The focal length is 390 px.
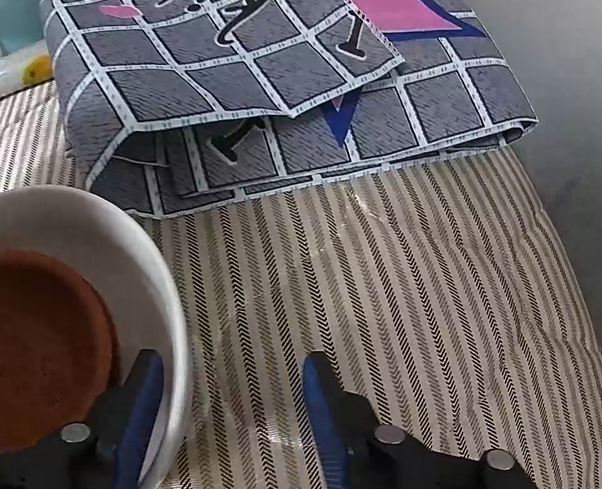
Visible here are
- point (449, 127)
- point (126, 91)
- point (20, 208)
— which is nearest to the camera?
point (20, 208)

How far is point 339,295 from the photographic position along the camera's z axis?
0.16 m

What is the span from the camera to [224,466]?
0.12 m

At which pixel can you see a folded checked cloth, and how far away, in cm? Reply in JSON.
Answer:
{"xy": [257, 75], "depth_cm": 18.0}

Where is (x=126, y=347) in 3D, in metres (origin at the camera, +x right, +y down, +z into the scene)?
(-0.057, 0.034, 0.114)

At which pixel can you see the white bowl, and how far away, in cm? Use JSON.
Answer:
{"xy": [101, 225], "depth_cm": 11.0}

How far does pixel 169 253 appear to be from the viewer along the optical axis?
163 mm

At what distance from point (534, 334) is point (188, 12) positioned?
0.25 m

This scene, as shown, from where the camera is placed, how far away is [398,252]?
175 millimetres

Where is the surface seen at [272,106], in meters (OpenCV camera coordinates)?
(-0.012, -0.065, 0.174)

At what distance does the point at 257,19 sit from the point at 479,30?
0.14 metres

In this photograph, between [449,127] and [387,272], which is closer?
[387,272]

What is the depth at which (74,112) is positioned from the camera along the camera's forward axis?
0.442 feet

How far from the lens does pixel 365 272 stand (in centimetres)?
16.8

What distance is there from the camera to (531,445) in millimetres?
136

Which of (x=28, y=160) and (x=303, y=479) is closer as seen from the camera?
(x=303, y=479)

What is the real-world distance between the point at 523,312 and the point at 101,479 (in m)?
0.19

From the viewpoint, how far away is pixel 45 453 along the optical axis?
0.06m

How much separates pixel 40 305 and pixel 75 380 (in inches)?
1.14

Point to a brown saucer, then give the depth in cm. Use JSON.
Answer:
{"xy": [14, 350], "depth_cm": 10.0}
